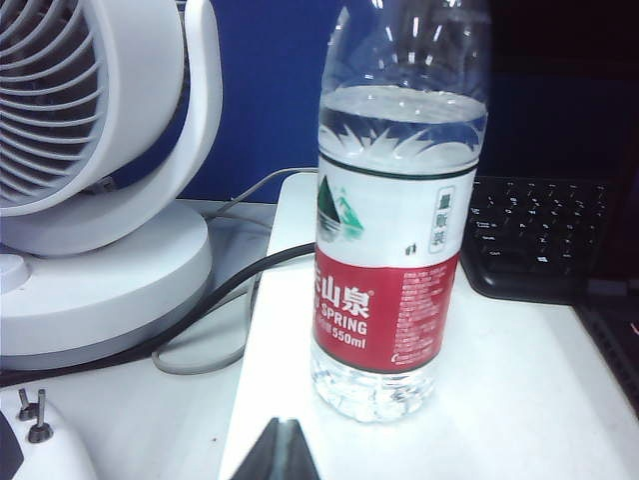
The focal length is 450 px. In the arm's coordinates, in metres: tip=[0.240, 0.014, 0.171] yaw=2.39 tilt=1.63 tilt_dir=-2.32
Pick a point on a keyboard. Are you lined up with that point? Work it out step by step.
Keyboard: pixel (533, 229)
Spot straight below the gripper: below the picture
Gap right in the picture: about 0.166 m
Gap up in the picture: about 0.255 m
Picture right, in the arm's axes = (cos(yaw), sin(yaw)) = (cos(2.39), sin(2.39)) = (-0.731, 0.683)
Picture up, in the arm's axes = (-sin(yaw), cos(yaw)) = (-0.683, -0.731)
Move = gap right * picture right + gap up * picture up = 0.166 * (-0.731, 0.683) + 0.255 * (-0.683, -0.731) = (-0.296, -0.073) m
Target = tip + move = (0.240, 0.014) + (-0.296, -0.073) = (-0.056, -0.059) m
Distance to move = sqrt((-0.296)^2 + (-0.073)^2) = 0.305 m
Lined up (within 0.02 m)? 0.305 >= 0.02, so no
